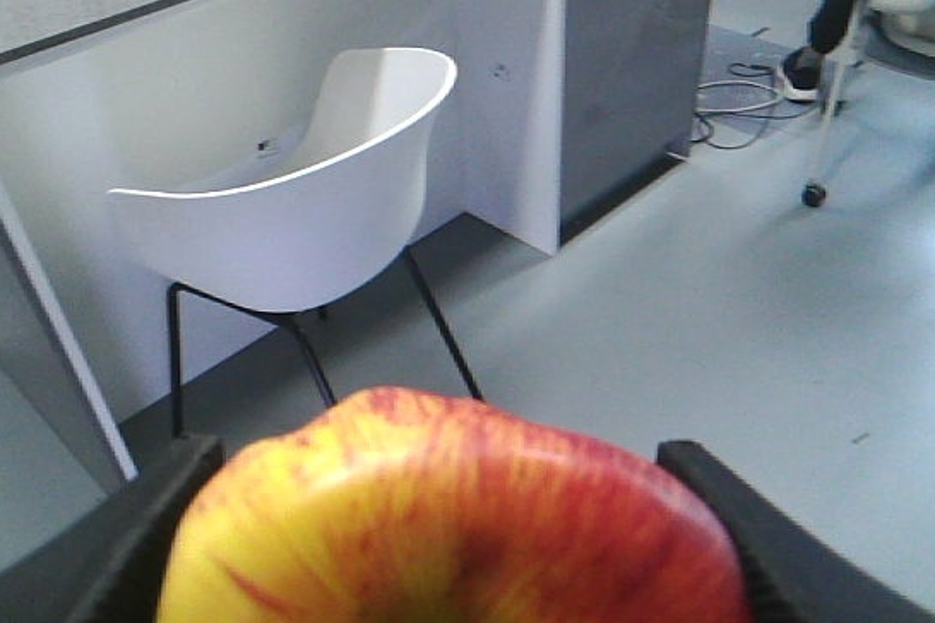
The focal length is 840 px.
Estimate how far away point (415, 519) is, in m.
0.085
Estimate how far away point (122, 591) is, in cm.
8.2
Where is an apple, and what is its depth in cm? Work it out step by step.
Location: (416, 558)
Edge pixels: (172, 557), (735, 557)
Apparent size = 735 - 172 = 563 px
True size ≈ 5.9 cm
Distance = focal length · true size / apparent size = 840 · 5.9 / 563 = 8.8 cm
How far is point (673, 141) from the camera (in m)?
2.378
